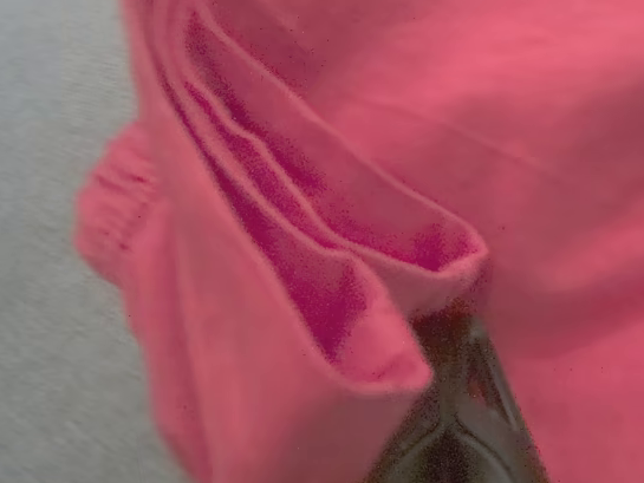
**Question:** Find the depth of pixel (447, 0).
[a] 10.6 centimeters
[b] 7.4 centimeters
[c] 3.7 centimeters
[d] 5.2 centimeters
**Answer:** [a] 10.6 centimeters

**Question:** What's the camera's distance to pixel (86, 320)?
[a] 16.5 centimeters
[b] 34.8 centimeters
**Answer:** [a] 16.5 centimeters

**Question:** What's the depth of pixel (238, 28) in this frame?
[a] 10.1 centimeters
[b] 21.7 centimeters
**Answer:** [a] 10.1 centimeters

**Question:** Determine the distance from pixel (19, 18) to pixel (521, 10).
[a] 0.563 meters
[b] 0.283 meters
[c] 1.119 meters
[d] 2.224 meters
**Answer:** [b] 0.283 meters

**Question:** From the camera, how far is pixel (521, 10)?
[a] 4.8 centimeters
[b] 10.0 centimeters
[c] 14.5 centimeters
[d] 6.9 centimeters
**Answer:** [b] 10.0 centimeters

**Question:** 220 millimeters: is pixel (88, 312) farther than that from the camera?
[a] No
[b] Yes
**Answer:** [a] No

